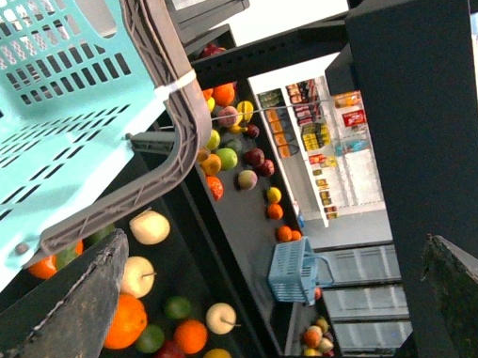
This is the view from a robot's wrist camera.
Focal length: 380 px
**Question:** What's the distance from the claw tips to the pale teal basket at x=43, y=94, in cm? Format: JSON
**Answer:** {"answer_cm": 41.1}

